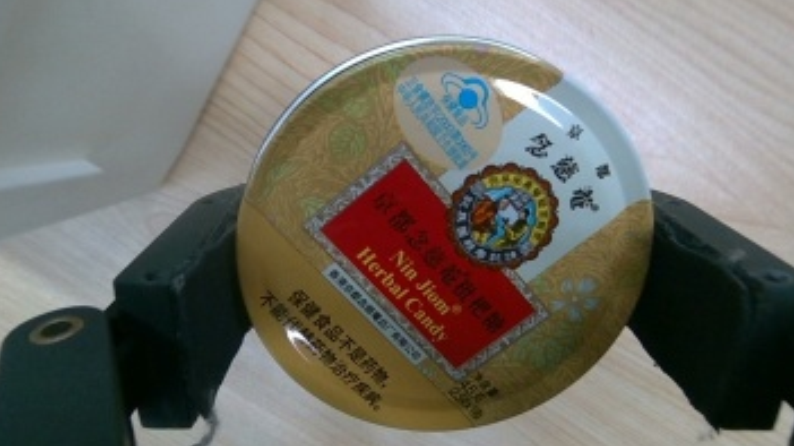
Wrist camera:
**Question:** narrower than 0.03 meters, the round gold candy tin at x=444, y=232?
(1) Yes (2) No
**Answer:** (2) No

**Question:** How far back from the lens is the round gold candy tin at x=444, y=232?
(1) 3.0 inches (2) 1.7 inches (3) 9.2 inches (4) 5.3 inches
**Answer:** (1) 3.0 inches

